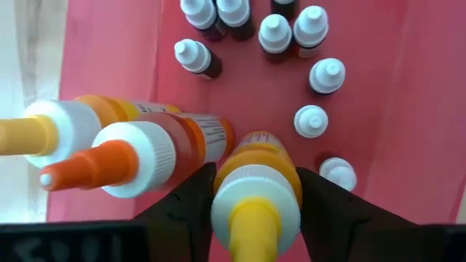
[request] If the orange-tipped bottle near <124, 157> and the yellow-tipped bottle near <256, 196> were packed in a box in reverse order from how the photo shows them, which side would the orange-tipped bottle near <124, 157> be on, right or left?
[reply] Right.
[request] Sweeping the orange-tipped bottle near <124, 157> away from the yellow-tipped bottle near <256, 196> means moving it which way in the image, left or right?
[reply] Left.
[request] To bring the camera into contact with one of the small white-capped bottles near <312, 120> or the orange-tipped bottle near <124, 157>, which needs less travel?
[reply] The orange-tipped bottle.
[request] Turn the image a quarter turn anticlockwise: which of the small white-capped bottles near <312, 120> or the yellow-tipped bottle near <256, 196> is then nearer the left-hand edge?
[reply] The small white-capped bottles.
